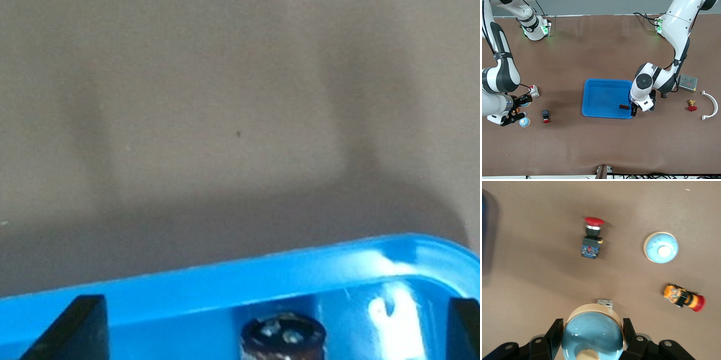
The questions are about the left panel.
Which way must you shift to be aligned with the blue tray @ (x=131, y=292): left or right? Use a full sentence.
For alignment with the blue tray @ (x=131, y=292), the direction of travel is left.
